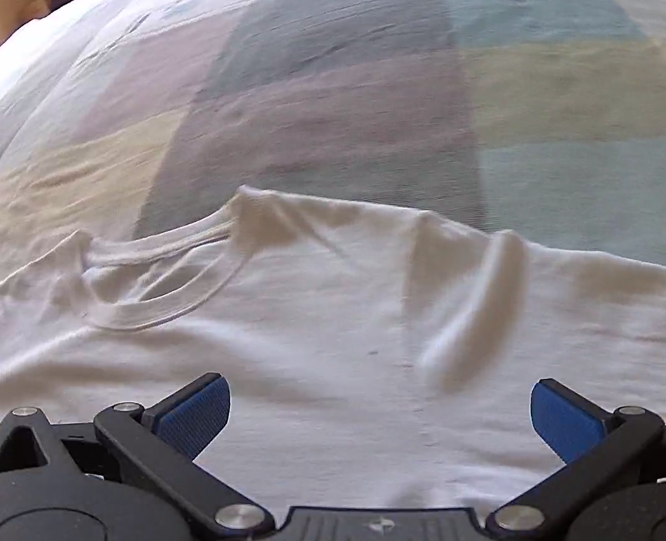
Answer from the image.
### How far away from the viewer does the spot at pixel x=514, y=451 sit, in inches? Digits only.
6.8

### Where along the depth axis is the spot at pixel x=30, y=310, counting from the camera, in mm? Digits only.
316

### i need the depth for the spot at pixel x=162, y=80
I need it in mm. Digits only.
465

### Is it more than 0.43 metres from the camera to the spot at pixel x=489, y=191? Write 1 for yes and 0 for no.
0

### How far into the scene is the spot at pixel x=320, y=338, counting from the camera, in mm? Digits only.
228

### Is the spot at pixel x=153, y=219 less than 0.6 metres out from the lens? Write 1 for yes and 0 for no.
1

